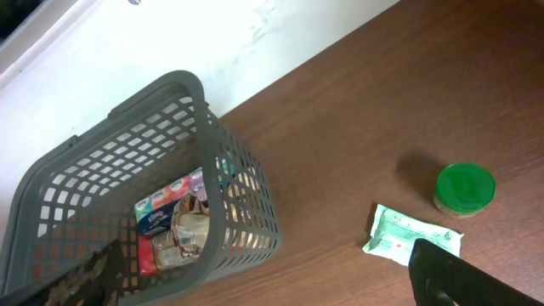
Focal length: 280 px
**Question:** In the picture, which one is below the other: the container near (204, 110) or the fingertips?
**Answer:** the fingertips

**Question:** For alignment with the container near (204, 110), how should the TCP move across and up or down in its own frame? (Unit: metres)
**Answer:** left: 0.086 m, down: 0.028 m

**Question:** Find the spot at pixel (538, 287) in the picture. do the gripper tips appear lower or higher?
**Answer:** higher

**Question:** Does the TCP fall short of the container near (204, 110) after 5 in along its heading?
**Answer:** yes

